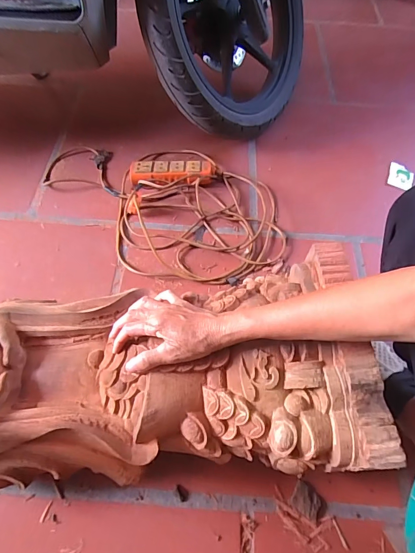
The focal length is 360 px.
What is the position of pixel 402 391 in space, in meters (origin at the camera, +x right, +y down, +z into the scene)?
(0.317, 0.186, 0.589)

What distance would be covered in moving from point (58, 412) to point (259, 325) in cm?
28.3

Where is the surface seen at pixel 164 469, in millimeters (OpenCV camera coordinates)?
(-69, 305, 574)

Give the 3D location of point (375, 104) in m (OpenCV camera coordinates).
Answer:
(0.523, -0.537, 1.100)

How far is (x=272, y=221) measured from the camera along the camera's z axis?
0.83 m

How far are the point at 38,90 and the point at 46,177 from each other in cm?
34.6

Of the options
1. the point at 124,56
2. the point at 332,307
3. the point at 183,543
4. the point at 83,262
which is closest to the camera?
the point at 332,307

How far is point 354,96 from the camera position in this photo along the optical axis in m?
1.11

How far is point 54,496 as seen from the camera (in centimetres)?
54.4

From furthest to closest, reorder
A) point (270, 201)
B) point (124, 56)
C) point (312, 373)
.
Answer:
point (124, 56) > point (270, 201) > point (312, 373)

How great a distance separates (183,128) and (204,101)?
8.84 inches

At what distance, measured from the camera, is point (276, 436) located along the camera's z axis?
1.403ft

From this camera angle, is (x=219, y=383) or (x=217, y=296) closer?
(x=219, y=383)

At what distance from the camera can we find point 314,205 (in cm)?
87.8

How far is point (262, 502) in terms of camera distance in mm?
554

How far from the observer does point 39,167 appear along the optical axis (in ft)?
2.87

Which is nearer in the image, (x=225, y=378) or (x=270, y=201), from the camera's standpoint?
(x=225, y=378)

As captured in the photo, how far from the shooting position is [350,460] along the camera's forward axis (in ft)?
1.37

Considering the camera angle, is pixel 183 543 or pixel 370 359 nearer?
pixel 370 359

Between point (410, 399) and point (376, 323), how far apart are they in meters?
0.31

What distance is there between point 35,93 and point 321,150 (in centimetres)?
82.9

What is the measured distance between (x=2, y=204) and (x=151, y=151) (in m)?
0.39

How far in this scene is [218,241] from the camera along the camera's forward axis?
31.24 inches
